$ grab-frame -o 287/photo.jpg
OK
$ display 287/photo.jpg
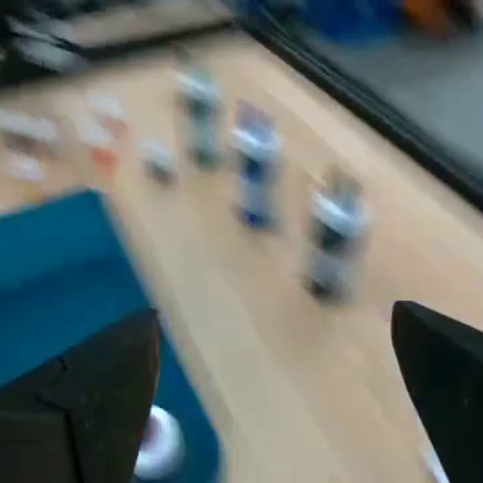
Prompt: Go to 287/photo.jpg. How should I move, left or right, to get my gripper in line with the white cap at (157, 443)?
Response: left

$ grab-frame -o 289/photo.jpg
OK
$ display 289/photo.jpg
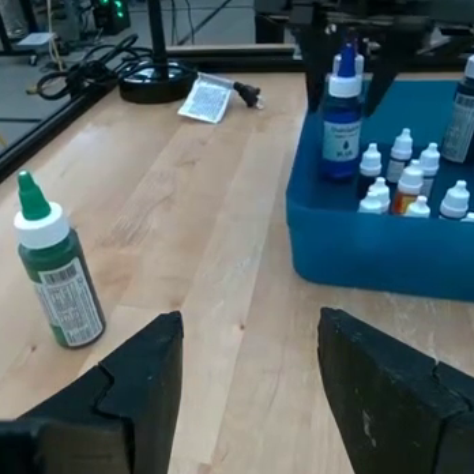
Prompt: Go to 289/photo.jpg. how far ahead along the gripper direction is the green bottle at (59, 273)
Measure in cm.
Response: 13.8 centimetres

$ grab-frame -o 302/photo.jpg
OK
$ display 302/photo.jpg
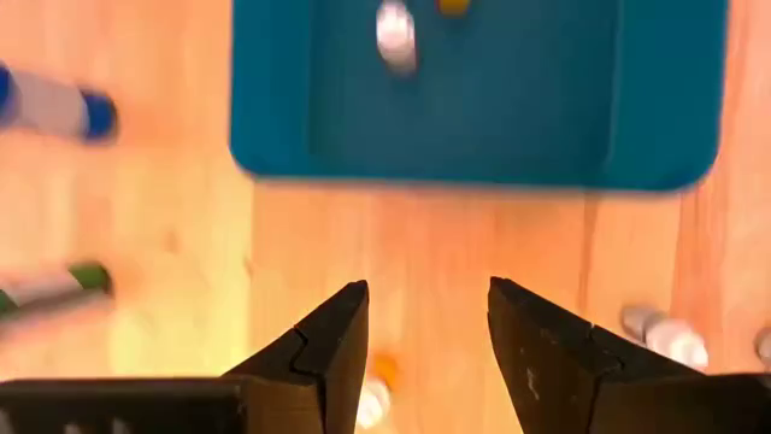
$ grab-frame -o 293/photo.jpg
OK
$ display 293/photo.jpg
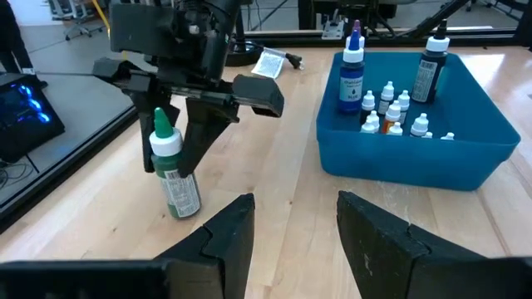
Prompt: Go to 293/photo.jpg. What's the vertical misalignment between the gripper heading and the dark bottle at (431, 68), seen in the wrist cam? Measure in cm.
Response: 3.7 centimetres up

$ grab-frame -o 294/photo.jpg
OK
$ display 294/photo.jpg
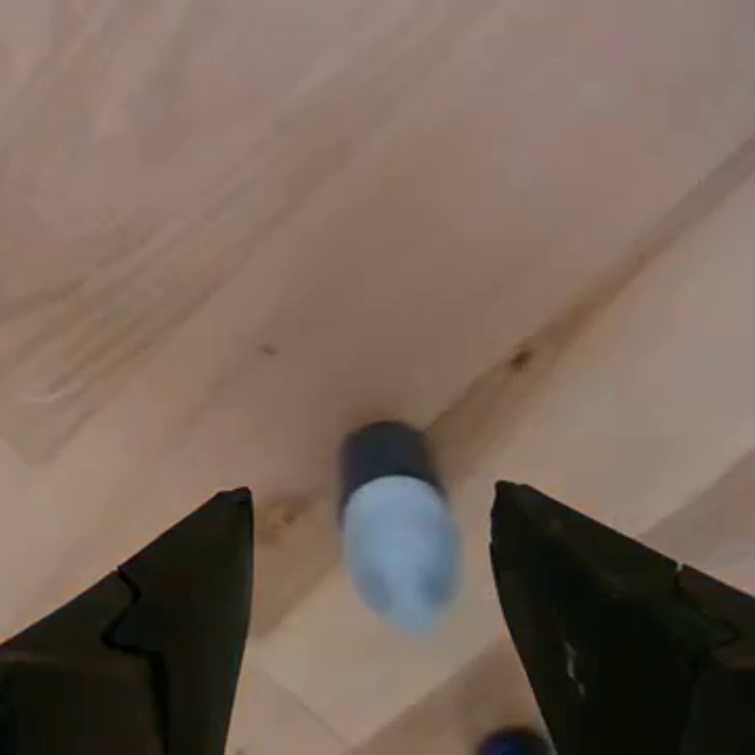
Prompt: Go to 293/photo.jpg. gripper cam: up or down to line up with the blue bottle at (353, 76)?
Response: up

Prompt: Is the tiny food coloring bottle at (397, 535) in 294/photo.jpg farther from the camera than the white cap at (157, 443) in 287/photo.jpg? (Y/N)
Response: N

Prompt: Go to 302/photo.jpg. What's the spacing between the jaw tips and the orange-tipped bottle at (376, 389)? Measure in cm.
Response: 13.9 centimetres

